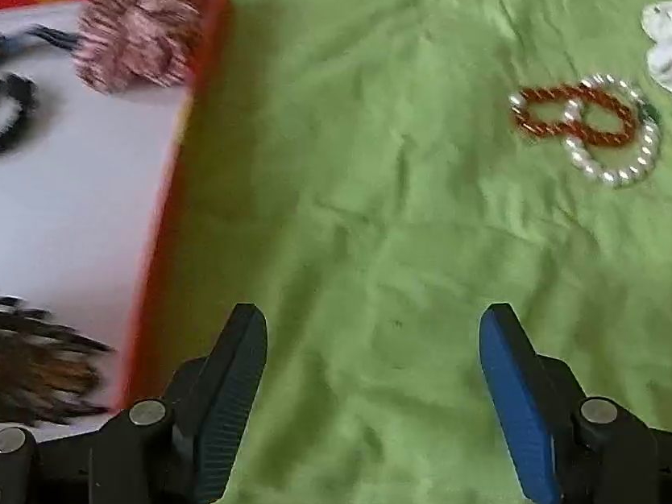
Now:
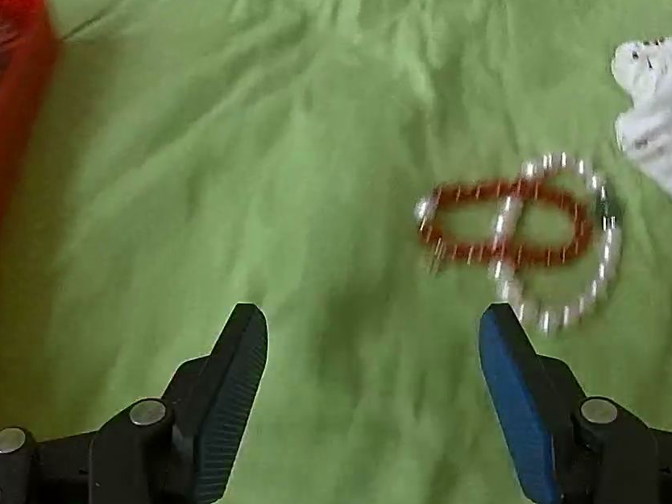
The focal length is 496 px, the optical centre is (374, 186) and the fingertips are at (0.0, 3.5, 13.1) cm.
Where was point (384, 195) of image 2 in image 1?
[489, 90]
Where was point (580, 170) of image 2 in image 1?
[622, 85]
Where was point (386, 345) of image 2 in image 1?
[499, 182]
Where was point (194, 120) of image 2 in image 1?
[350, 46]
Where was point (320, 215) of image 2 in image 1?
[448, 98]
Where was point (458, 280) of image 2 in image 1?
[544, 147]
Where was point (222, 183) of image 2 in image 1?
[377, 82]
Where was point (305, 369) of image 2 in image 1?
[445, 189]
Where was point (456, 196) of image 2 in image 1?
[537, 96]
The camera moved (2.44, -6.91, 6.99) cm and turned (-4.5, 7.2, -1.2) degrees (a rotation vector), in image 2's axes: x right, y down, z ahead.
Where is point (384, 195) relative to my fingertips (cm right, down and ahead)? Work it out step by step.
Same point in image 1: (489, 90)
Lens distortion: small
Corrected for the turn = (489, 90) rotated by (4.5, -7.2, 1.2) degrees = (429, 53)
Shift in y = 53 - 195 = -142 px
Pixels from centre = 53 - 186 = -133 px
Depth = (focal length · move down - pixels from centre · move ahead) / shift = (496 · (-6.91) - (-133) · 6.99) / (-142) = (-3427.36 - (-929.67)) / (-142) = -2497.69 / (-142) = 17.6 cm
Right of the camera = (x - centre x) · depth / focal length = (384 - 374) · 17.6 / 496 = 0.4 cm
Down from the camera = (y - centre y) · depth / focal length = (195 - 186) · 17.6 / 496 = 0.3 cm
From the fingertips = (right, down, depth) - fingertips = (0.4, 0.3, 17.6) - (0.0, 3.5, 13.1) = (0.4, -3.2, 4.5) cm
Between the fingers? no
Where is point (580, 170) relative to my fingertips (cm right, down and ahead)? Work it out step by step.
Same point in image 1: (622, 85)
Lens distortion: too large to triangulate
Estimated depth ≈ 20.0 cm
Right of the camera ≈ 8.8 cm
Down from the camera ≈ -0.7 cm
From the fingertips = (right, down, depth) - fingertips = (8.8, -0.7, 20.0) - (0.0, 3.5, 13.1) = (8.8, -4.2, 6.9) cm
Between the fingers? no
